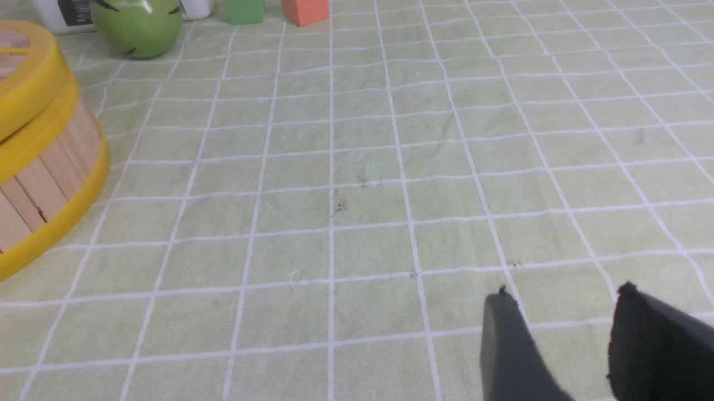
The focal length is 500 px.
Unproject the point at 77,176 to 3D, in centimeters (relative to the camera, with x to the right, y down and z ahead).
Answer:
(-18.5, -2.1, 32.4)

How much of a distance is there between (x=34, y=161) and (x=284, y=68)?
229 mm

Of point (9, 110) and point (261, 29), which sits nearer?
point (9, 110)

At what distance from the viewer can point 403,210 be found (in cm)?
31.6

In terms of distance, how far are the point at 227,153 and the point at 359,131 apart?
0.326 ft

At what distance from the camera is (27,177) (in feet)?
0.94

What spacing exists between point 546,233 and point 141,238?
0.798 feet

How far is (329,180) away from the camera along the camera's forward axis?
0.34m

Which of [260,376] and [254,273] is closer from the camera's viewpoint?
[260,376]

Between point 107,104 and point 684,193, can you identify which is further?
point 107,104

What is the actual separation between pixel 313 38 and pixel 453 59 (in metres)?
0.14

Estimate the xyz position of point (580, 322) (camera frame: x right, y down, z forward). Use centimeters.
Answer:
(10.5, 5.6, 24.9)

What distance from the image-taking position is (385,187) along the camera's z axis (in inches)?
13.14

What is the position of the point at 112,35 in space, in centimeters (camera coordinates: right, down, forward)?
(-23.3, -15.9, 46.5)

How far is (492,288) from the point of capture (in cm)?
26.7

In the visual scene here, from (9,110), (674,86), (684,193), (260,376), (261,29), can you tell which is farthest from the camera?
(261,29)

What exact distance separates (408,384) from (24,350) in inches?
7.67

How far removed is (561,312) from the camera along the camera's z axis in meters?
0.25

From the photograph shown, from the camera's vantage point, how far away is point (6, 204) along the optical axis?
0.918 feet

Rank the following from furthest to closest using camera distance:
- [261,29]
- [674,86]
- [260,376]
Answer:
[261,29]
[674,86]
[260,376]

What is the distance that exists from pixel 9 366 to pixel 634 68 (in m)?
0.48

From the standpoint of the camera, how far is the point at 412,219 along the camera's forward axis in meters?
0.31

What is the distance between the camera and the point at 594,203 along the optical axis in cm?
31.0
